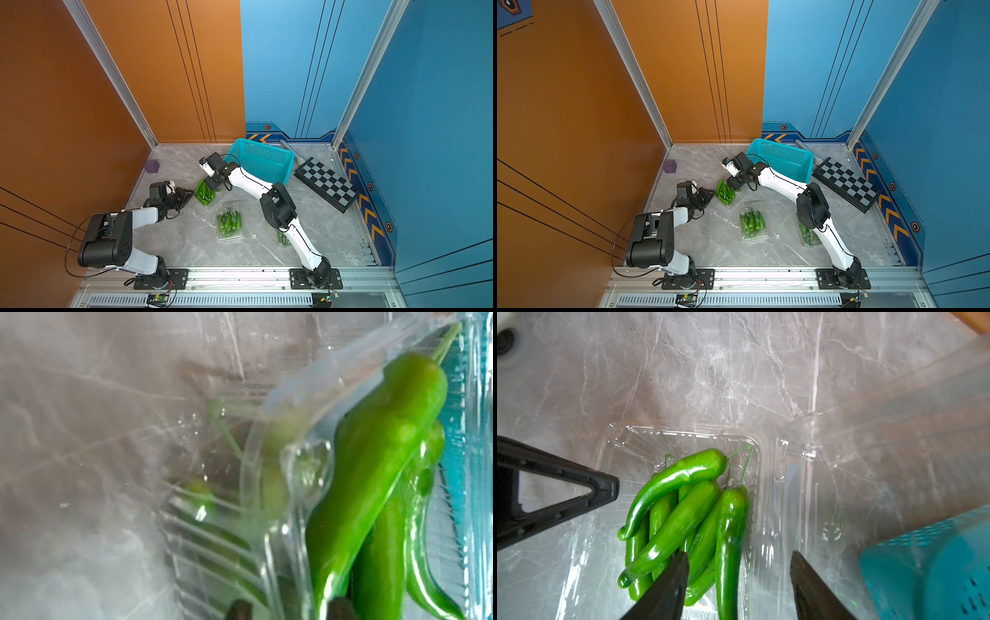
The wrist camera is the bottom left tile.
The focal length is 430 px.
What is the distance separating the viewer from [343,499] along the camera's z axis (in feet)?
0.414

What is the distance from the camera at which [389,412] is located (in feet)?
0.429

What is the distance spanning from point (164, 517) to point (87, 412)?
0.125 feet

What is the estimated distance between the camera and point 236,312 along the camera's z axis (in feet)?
0.448

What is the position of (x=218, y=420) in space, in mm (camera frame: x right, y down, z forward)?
(-8, -14, 137)

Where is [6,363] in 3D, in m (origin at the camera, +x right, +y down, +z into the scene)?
(-0.049, -0.020, 0.092)

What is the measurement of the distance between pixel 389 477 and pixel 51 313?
99 mm

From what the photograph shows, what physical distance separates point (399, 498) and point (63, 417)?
0.104 meters

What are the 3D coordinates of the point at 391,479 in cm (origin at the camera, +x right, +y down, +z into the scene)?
(4.4, 0.3, 13.0)

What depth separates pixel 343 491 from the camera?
127 millimetres

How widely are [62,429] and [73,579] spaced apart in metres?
0.034

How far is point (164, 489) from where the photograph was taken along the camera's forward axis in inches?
5.09

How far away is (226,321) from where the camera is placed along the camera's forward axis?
0.134m

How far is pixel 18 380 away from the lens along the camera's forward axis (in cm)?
9.5

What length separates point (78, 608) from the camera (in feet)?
0.385

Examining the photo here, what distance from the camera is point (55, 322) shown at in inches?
3.83
